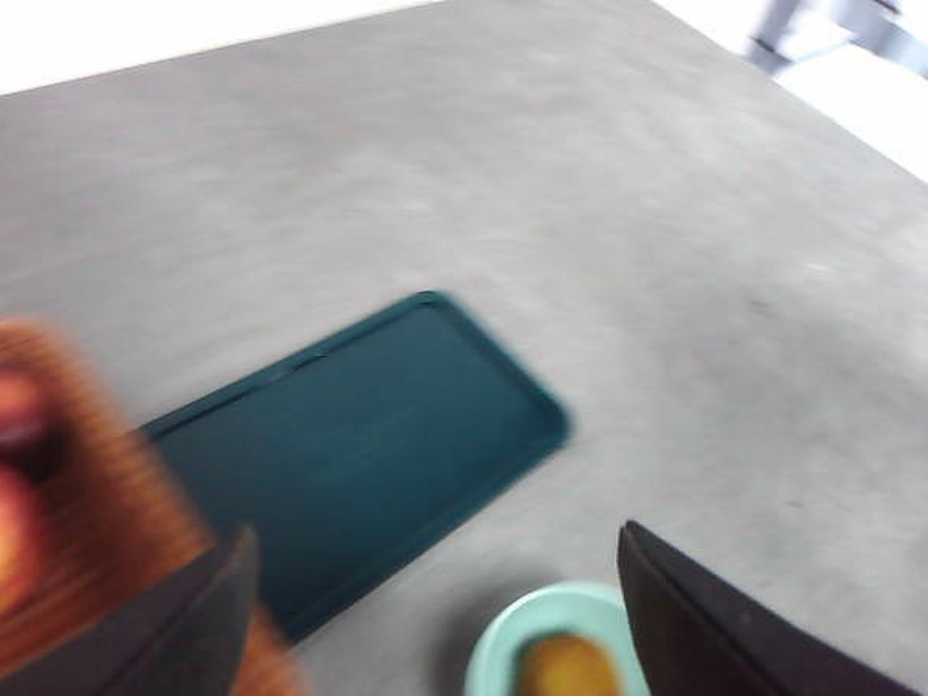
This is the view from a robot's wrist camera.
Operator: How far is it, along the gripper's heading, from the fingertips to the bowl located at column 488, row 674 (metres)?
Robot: roughly 0.199m
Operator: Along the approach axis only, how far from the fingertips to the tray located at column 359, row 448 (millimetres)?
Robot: roughly 309mm
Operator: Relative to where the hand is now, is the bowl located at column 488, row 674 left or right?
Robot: right
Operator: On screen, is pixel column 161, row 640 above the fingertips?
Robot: no
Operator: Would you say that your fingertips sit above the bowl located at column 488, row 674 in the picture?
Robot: yes
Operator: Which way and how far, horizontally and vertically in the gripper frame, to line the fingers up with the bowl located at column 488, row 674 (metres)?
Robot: right 0.025m, down 0.216m
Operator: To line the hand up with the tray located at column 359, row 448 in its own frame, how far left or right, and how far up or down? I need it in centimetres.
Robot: left 5.4cm, down 13.4cm
